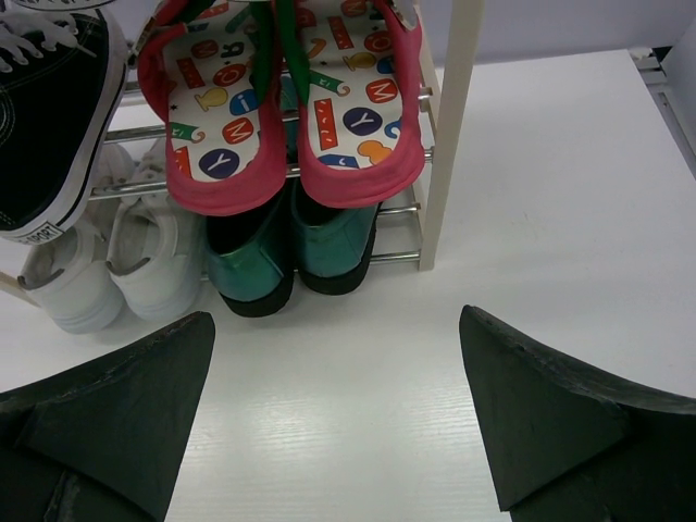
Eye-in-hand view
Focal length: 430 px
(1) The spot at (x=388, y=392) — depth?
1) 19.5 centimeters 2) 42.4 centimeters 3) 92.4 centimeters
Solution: 2
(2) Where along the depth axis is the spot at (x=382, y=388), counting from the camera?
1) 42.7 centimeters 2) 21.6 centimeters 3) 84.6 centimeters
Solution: 1
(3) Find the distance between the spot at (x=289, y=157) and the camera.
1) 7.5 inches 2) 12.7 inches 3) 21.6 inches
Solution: 2
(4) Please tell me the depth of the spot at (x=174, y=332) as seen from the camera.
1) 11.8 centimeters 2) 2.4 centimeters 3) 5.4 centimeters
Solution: 1
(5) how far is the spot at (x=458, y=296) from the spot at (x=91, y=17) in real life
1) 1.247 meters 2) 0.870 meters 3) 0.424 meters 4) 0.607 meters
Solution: 3
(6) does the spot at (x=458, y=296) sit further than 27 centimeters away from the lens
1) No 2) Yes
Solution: 2
